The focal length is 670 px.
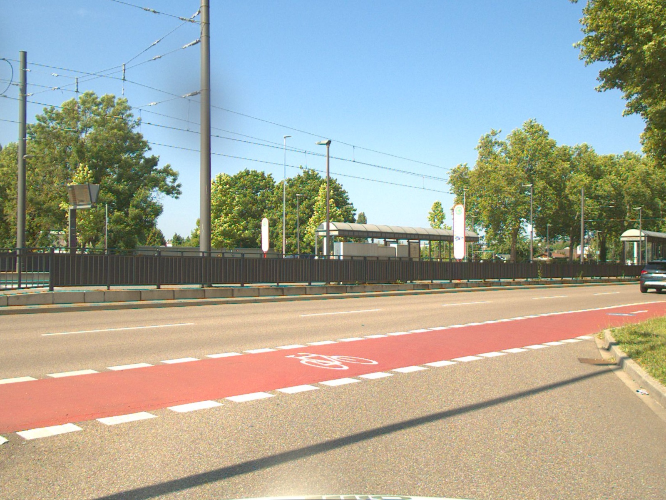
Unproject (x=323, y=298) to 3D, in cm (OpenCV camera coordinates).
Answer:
(-31, 145, 2106)

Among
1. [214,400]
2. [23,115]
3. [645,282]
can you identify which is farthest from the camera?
[645,282]

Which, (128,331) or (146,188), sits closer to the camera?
(128,331)

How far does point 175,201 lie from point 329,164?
4765cm

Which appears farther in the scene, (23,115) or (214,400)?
(23,115)

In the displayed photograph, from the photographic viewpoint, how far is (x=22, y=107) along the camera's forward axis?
26634 mm

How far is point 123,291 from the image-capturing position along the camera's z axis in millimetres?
17077

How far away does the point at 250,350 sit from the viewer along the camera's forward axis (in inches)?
405

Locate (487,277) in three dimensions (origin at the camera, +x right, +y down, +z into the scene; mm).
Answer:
(6933, 1163, 30268)

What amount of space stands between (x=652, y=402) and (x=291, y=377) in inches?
160

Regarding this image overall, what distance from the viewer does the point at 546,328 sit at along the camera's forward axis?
1451 centimetres

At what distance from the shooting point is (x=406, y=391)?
25.3 feet

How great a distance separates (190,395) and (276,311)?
10.3 meters

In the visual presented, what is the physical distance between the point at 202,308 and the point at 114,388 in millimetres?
10201

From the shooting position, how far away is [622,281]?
4335 centimetres

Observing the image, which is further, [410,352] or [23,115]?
[23,115]

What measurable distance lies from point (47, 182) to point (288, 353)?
62.2 meters

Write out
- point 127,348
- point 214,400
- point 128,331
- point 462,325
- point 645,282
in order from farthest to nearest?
point 645,282
point 462,325
point 128,331
point 127,348
point 214,400

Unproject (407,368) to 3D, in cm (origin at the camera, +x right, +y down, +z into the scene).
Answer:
(103, 154, 926)

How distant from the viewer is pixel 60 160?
61.3 m

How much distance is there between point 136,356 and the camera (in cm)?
944

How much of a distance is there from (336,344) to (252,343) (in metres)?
1.43

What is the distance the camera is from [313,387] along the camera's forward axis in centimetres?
767
